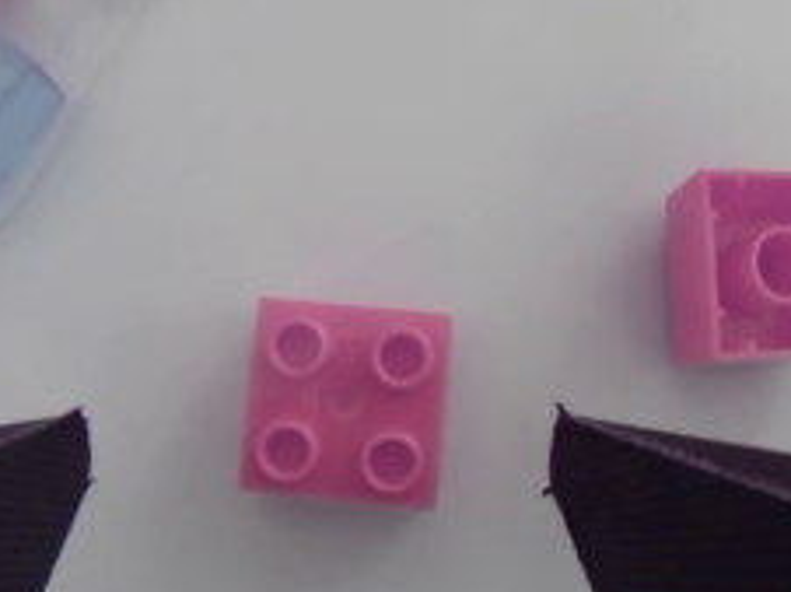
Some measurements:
the pink brick seen at [344, 362] how wide
In cm, please.
3.0

What is the distance between the camera and the pink brick seen at [344, 362]? In cm, please.
12.2

